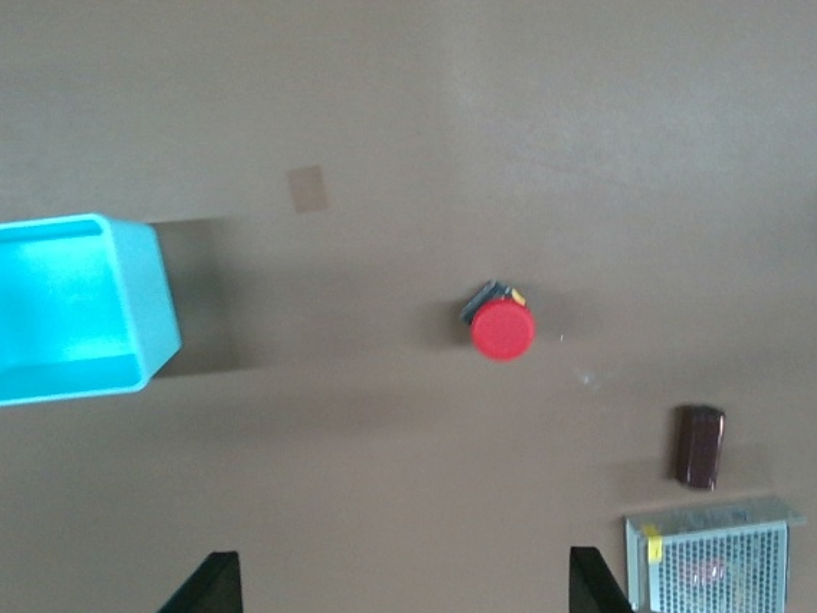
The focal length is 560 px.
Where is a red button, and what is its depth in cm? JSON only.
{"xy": [504, 324], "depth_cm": 33.4}
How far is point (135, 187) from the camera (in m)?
0.379
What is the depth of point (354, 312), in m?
0.406
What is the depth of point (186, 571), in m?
0.455
